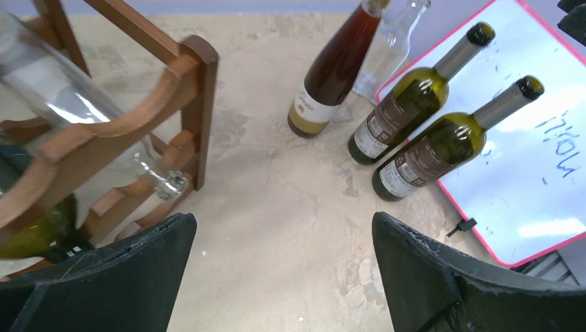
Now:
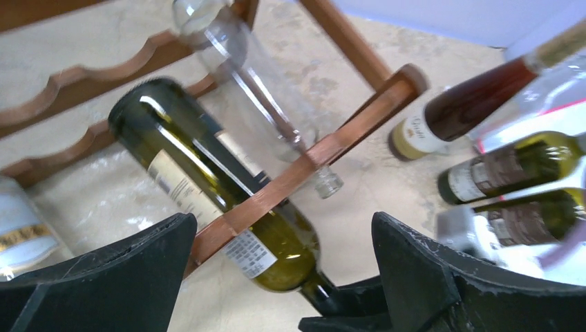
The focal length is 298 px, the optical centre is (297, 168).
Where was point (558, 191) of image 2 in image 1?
[439, 121]
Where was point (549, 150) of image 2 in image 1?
[420, 86]
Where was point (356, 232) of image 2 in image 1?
[278, 221]
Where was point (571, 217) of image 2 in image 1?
[453, 140]
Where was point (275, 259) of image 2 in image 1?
hidden
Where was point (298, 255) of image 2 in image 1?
hidden
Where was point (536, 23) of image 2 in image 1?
out of view
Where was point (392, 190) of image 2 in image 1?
[305, 169]
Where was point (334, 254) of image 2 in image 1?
[260, 250]
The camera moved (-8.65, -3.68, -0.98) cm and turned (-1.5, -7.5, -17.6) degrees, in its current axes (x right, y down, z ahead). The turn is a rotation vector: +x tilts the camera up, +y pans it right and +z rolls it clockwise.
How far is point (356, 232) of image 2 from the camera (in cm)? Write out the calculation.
Match in image 1: (278, 221)
Lens distortion: small
With the camera's turn undone = (278, 221) rotated by (1.5, 7.5, 17.6) degrees = (303, 211)
Disparity in x = 303 − 356 = -53 px
Pixels from centre = 303 − 297 = 6 px
Depth = (focal length × move right − pixels from centre × move ahead) ÷ disparity = (298 × (-8.65) − 6 × (-0.98)) ÷ (-53) = (-2577.7 − (-5.88)) ÷ (-53) = -2571.82 ÷ (-53) = 48.5 cm
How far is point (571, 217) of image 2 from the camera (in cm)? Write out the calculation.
Match in image 1: (453, 140)
Lens distortion: small
With the camera's turn undone = (453, 140) rotated by (1.5, 7.5, 17.6) degrees = (509, 188)
Disparity in x = 509 − 571 = -62 px
Pixels from centre = 509 − 297 = 212 px
Depth = (focal length × move right − pixels from centre × move ahead) ÷ disparity = (298 × (-8.65) − 212 × (-0.98)) ÷ (-62) = (-2577.7 − (-207.76)) ÷ (-62) = -2369.94 ÷ (-62) = 38.2 cm
